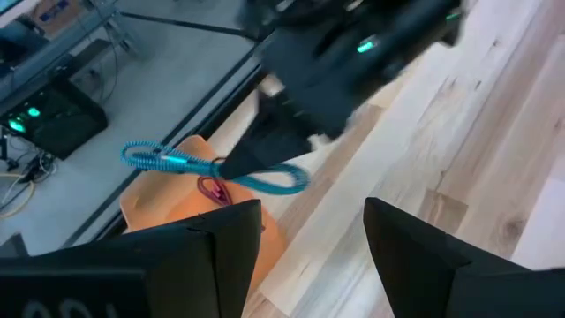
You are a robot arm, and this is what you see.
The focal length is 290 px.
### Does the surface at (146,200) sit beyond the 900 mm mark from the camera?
no

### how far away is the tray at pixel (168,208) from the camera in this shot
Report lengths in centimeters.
around 40.8 cm

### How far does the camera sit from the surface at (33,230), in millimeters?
around 1946 mm

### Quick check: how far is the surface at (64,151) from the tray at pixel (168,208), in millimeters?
around 2500 mm

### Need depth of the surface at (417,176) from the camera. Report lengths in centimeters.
around 31.1 cm

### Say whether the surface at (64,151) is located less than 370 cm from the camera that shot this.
yes

